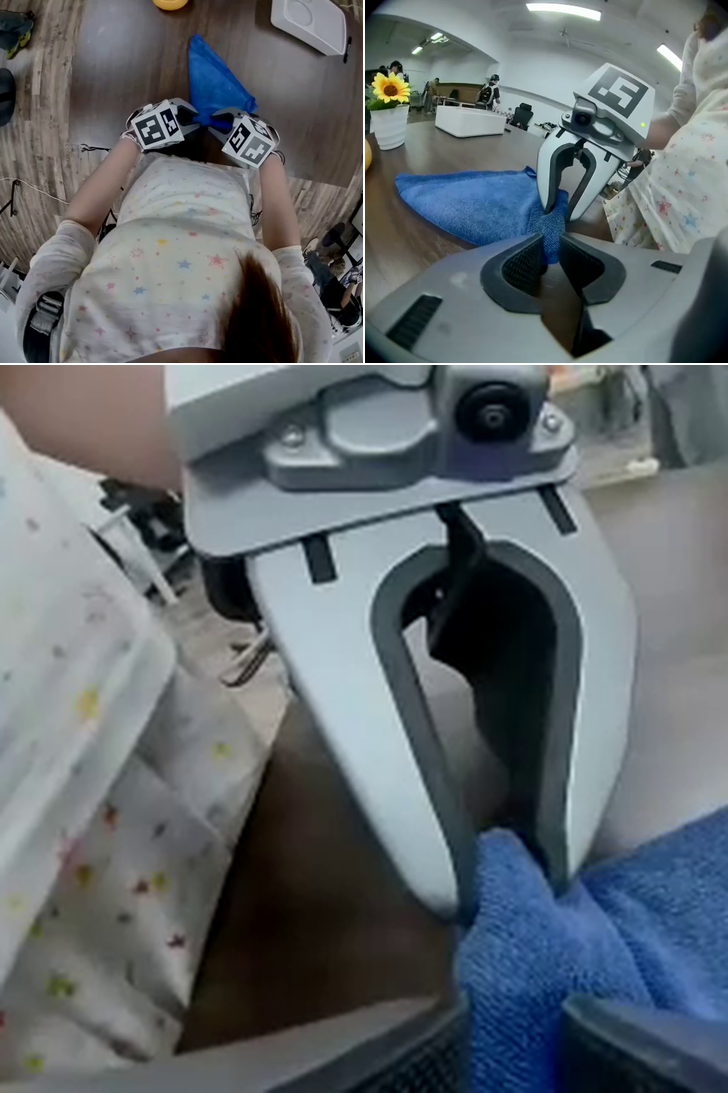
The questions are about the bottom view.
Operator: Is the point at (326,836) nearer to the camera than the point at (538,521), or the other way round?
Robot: That's the point at (538,521).
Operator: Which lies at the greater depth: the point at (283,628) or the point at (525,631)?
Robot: The point at (525,631) is deeper.
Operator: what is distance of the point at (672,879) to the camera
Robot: 120 millimeters.
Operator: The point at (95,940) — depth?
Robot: Close to 149 millimeters.
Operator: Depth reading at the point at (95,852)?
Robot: Somewhere near 150 millimeters.
